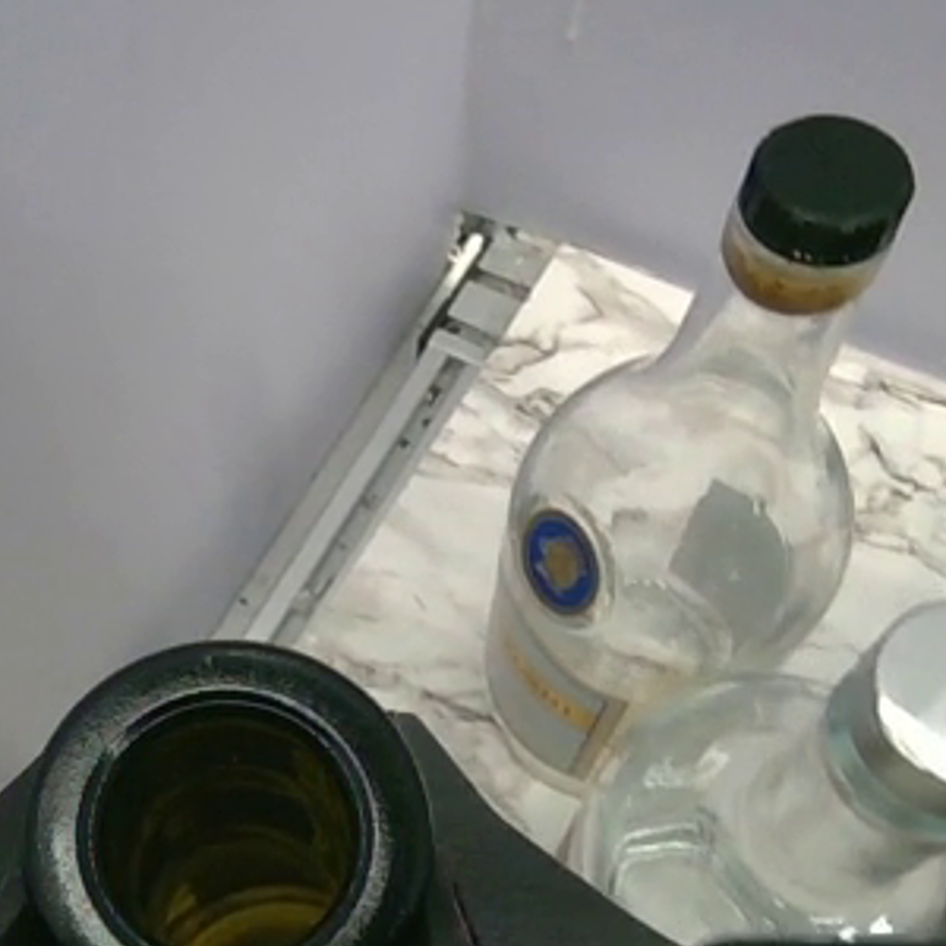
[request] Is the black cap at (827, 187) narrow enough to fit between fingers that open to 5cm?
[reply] yes
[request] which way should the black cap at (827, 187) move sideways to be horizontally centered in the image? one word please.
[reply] left
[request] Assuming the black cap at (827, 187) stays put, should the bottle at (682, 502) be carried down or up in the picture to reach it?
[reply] up
